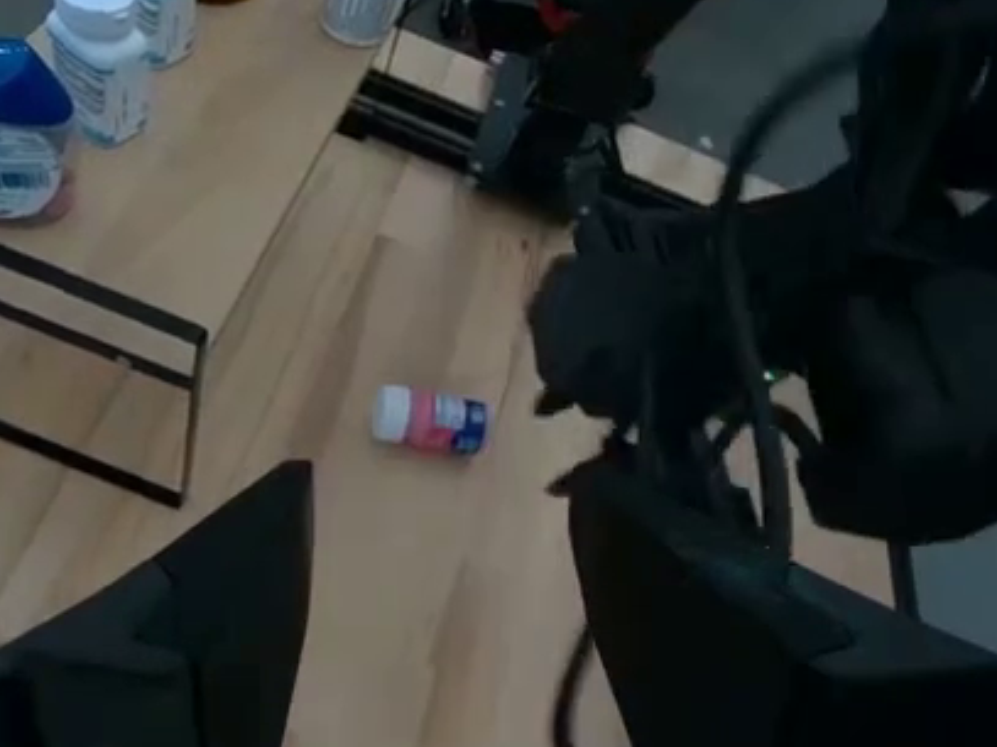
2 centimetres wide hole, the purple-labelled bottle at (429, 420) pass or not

no

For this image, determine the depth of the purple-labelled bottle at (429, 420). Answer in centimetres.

55.1 centimetres

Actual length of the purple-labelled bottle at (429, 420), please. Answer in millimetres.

81 millimetres

